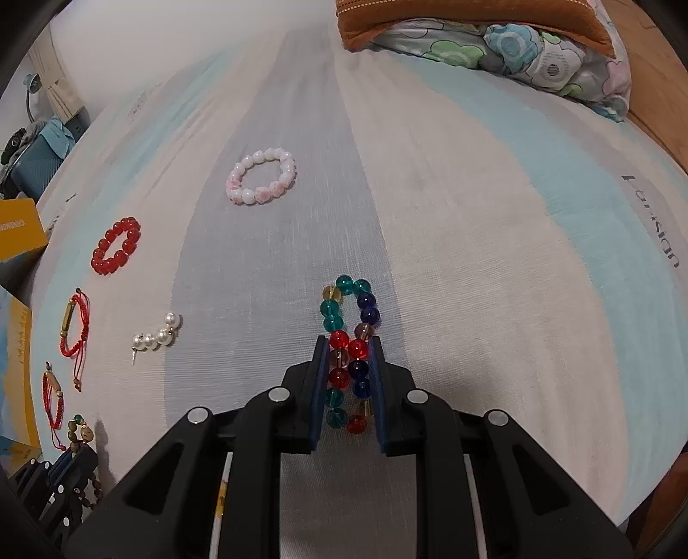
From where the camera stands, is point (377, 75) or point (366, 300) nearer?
point (366, 300)

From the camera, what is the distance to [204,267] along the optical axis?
164mm

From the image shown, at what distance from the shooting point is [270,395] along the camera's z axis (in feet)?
0.243

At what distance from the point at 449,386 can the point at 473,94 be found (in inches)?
16.04

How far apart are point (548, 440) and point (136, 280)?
1.007ft

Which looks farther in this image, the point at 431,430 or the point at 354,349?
the point at 354,349

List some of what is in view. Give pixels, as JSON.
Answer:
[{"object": "multicoloured glass-bead bracelet", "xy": [349, 301]}, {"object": "wooden-bead bracelet", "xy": [79, 430]}]

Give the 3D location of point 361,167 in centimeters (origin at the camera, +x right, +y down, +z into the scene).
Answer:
(0.8, -9.3, 20.2)

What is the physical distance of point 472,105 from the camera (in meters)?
0.274

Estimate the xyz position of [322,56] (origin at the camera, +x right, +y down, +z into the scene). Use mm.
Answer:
(-70, -533, 462)

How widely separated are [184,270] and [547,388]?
0.246 meters

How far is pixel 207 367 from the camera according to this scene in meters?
0.131

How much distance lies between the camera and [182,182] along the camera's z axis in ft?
0.749

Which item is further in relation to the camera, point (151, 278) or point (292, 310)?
point (151, 278)

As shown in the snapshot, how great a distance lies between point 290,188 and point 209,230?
7.2cm

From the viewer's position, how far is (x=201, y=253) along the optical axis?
0.171 metres

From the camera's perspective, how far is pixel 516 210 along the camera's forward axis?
0.553ft

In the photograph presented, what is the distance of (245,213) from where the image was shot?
7.32 inches
